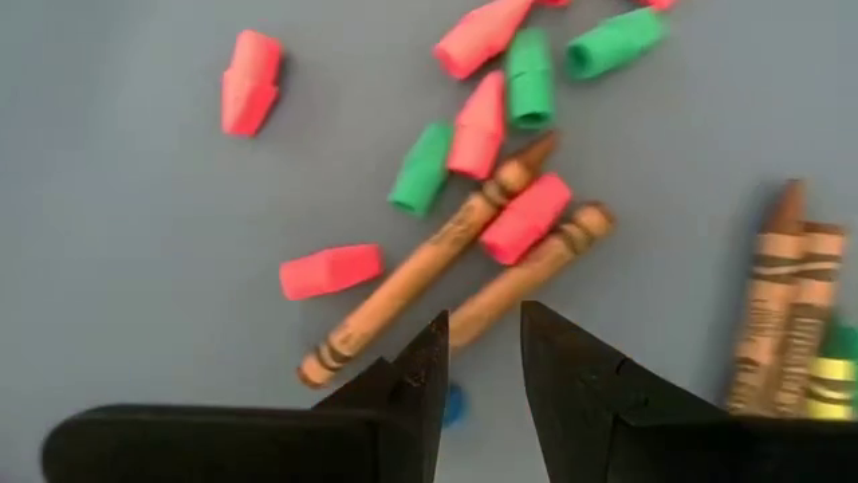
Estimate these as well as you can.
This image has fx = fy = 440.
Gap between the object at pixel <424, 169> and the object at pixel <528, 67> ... 0.014 m
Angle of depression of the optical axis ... 81 degrees
